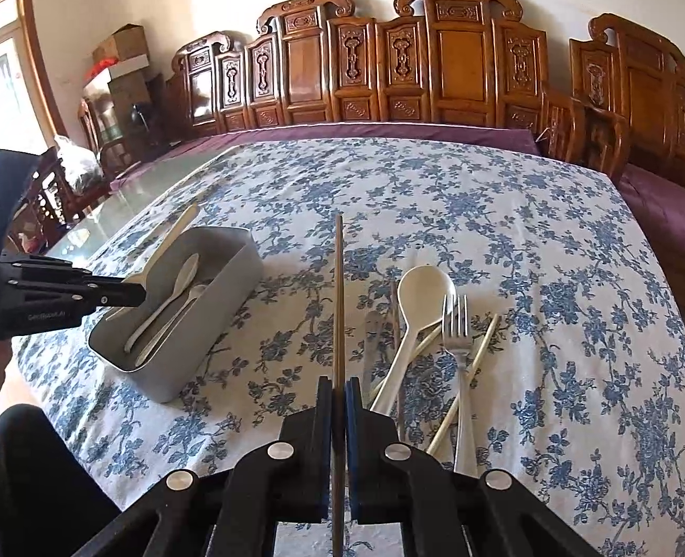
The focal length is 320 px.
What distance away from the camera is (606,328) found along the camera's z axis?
24.5 centimetres

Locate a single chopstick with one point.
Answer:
(338, 291)

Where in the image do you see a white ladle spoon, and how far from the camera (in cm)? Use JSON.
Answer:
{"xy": [424, 291], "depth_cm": 29.4}

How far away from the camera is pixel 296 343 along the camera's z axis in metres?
0.293

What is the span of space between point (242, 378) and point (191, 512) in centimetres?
22.7

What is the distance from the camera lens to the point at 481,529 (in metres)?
0.054

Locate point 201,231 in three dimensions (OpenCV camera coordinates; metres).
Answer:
(-0.182, -0.064, 0.388)

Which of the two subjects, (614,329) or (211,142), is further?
(211,142)

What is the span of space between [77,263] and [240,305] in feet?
1.663

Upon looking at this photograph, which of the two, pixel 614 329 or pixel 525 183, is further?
pixel 525 183

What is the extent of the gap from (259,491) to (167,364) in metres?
0.230

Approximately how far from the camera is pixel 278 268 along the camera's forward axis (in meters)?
0.383

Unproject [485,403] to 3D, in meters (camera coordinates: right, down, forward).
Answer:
(0.112, 0.095, 0.219)

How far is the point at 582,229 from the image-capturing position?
1.214 ft

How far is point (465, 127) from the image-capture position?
108.1cm

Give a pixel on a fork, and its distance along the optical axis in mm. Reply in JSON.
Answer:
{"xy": [457, 322], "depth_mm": 278}

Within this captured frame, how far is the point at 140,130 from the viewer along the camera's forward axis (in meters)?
1.579

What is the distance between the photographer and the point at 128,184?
0.883 m

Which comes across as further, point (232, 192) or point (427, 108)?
point (427, 108)

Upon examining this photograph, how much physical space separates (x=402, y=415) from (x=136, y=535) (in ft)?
0.688
